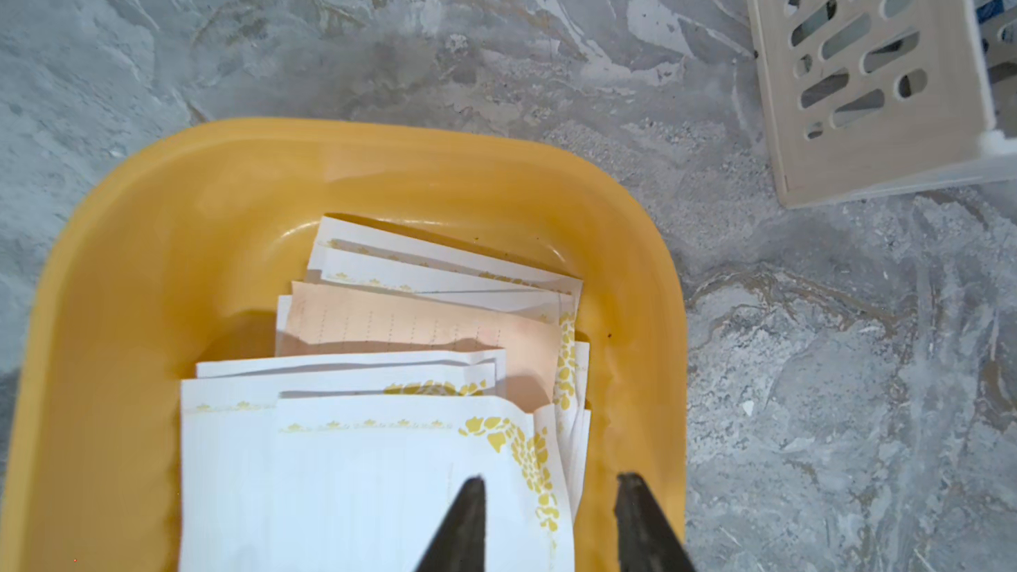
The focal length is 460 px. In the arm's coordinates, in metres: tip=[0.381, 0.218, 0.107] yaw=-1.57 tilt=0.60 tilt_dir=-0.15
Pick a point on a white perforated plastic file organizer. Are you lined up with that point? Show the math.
White perforated plastic file organizer: at (909, 98)
Going straight down, the gripper lands at: (538, 411)
Gap right in the picture ≈ 0.110 m
Gap up in the picture ≈ 0.097 m
Picture right, in the arm's axes = (cos(yaw), sin(yaw)) = (cos(-1.57), sin(-1.57)) = (0.001, -1.000)
Picture up, in the arm's axes = (-sin(yaw), cos(yaw)) = (1.000, 0.001)
Move = gap right × picture right + gap up × picture up = 0.110 × (0.001, -1.000) + 0.097 × (1.000, 0.001) = (0.097, -0.110) m
Target = tip + move = (0.381, 0.218) + (0.097, -0.110) = (0.478, 0.108) m
Distance to move = √(0.097² + (-0.110)²) = 0.147 m
Lined up (within 0.02 m)? 0.147 ≥ 0.02, so no
